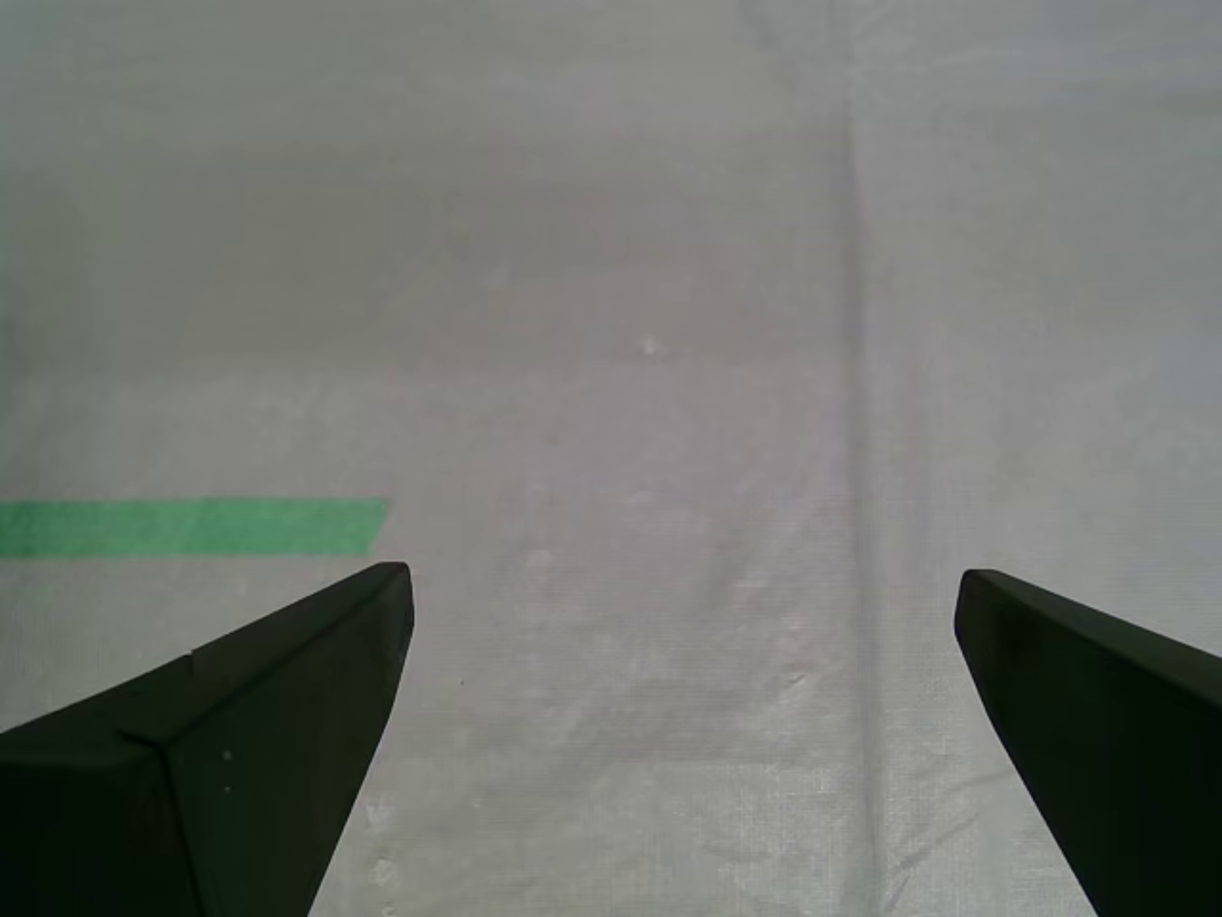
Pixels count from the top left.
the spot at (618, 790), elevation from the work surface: 0 cm
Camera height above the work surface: 25 cm
